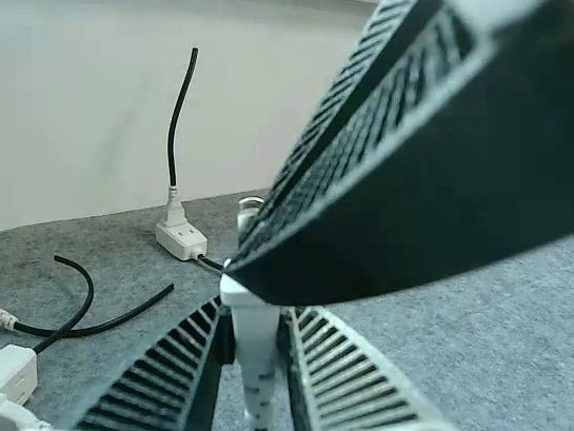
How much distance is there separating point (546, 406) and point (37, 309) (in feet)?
1.17

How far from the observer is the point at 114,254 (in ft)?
1.44

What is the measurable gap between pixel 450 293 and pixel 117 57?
388mm

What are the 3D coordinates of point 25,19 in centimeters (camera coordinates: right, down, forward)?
(-22.1, -16.5, 39.9)

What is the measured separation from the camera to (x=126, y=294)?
379mm

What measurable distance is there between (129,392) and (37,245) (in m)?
0.40

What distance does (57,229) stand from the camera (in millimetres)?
470

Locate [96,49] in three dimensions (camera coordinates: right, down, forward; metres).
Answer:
(-0.180, -0.157, 0.448)

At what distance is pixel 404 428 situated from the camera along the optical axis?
0.252 ft

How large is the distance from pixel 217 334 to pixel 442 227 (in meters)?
0.07

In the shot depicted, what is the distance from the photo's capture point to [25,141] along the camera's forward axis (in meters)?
0.44

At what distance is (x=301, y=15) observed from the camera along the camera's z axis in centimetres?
59.3

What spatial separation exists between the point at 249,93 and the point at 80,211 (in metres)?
0.24

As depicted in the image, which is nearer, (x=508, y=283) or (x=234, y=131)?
(x=508, y=283)

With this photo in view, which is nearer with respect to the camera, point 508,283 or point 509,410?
point 509,410

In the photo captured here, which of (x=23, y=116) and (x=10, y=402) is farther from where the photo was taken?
(x=23, y=116)

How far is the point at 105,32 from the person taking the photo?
17.64 inches

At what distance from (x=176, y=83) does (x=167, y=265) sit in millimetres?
209

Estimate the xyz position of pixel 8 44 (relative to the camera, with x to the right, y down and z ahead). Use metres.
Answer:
(-0.235, -0.144, 0.399)

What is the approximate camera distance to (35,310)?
34.3cm

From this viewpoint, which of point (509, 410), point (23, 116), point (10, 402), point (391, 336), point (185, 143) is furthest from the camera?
point (185, 143)

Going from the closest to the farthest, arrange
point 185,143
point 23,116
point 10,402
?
point 10,402, point 23,116, point 185,143

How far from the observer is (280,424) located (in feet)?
0.89
